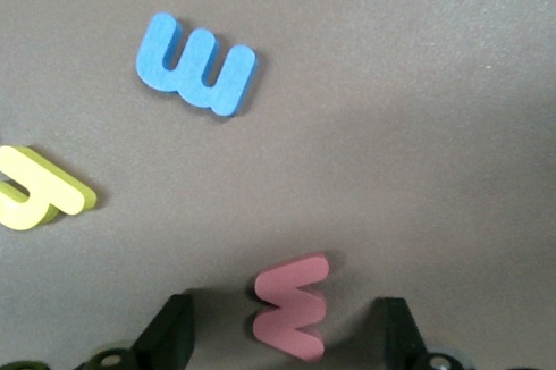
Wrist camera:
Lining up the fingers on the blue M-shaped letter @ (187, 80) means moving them 30 millimeters to the left and 90 millimeters up.
